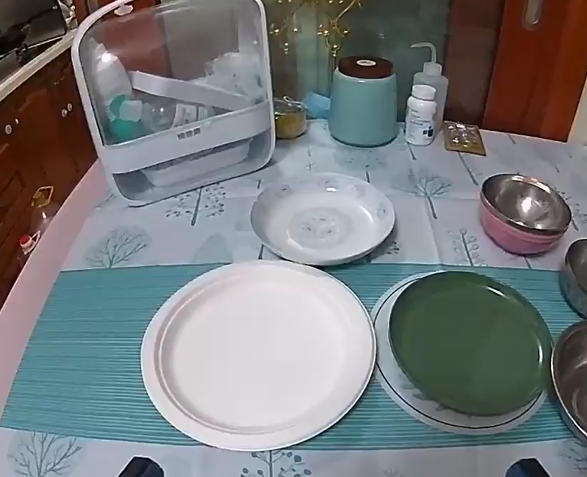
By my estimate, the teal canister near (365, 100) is 0.673 m from the camera.
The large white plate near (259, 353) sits 0.427 m from the camera.
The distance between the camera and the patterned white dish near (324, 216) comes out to 0.585 m.
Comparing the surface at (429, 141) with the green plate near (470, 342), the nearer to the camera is the green plate near (470, 342).
